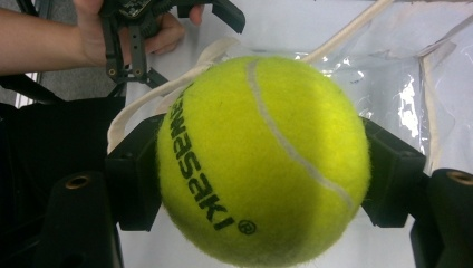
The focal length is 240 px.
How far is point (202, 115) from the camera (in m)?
0.070
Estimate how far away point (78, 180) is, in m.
0.072
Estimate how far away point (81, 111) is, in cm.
47.1
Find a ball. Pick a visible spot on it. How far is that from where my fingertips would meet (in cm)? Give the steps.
Where the fingertips would meet: pixel (255, 148), depth: about 11.2 cm
Ball: pixel (263, 159), depth: about 6.2 cm
Forward = object depth - fingertip depth = 6.2 - 11.2 = -5.0 cm
Right of the fingertips: about -0.2 cm
Down from the fingertips: about 0.0 cm
Straight-line distance = sqrt(forward^2 + right^2 + down^2) = sqrt((-5.0)^2 + (-0.2)^2 + 0.0^2) = 5.0 cm
